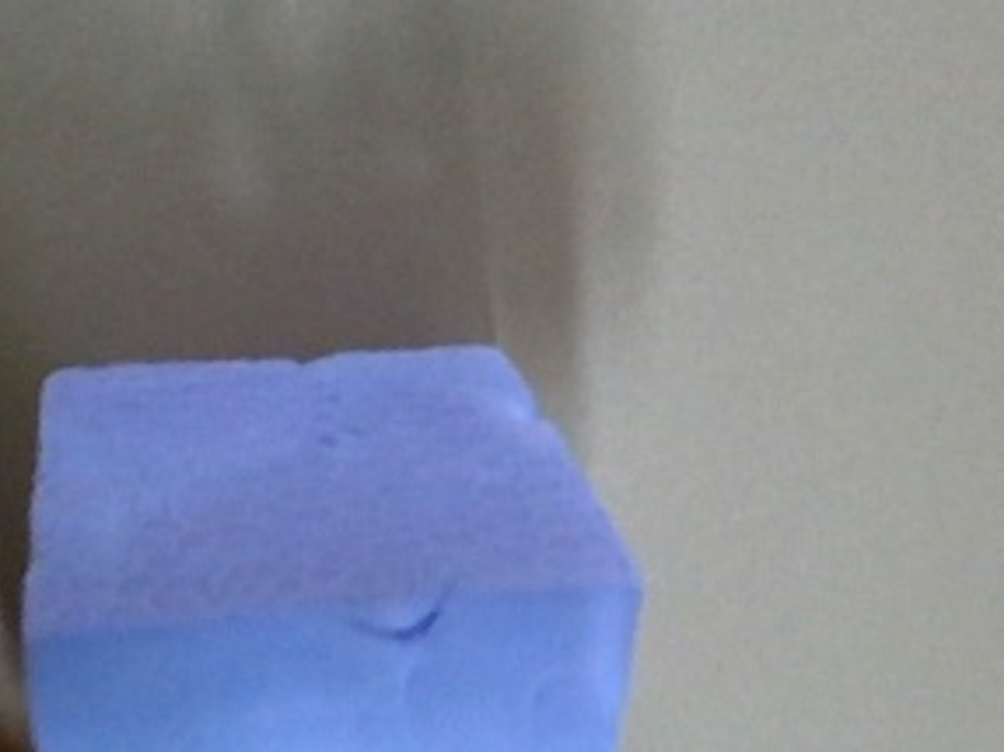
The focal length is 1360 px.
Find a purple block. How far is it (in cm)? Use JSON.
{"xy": [327, 708], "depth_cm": 12.5}
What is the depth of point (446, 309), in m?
0.176
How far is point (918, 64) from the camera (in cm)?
17.7
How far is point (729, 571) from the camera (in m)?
0.207
